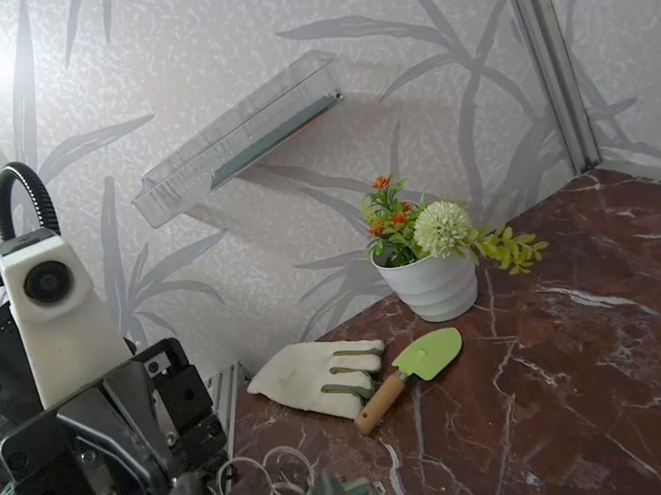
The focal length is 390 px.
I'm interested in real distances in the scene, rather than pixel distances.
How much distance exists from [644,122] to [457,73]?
258 mm

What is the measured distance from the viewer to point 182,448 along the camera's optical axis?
0.187 m

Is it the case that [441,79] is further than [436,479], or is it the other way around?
[441,79]

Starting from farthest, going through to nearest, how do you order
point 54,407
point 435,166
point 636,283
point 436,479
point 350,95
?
point 435,166
point 350,95
point 636,283
point 436,479
point 54,407

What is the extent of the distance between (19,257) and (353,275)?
674 mm

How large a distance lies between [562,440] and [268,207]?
0.518 metres

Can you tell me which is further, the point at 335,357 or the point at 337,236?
the point at 337,236

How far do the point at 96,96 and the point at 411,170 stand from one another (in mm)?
565

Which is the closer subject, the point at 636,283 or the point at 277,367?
the point at 636,283

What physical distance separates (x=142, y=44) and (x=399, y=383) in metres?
0.621

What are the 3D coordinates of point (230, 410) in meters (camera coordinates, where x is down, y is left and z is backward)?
(0.285, 0.189, -0.690)

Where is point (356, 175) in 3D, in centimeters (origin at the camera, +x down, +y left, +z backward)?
(-12.0, -3.9, -73.8)

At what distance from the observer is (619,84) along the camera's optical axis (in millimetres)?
656

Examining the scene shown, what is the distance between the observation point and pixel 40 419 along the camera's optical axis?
15.6 cm

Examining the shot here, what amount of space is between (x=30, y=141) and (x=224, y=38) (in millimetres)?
378

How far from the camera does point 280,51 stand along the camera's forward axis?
646mm

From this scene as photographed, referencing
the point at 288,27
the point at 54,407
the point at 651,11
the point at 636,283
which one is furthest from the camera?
the point at 288,27

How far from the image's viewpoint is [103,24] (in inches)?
22.71

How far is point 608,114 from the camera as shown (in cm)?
70.5

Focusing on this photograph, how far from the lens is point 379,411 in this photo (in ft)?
1.669

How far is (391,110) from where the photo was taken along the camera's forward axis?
71.3cm

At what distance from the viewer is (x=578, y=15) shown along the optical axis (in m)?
0.648

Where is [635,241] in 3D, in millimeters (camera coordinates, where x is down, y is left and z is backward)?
(-5, -362, -563)
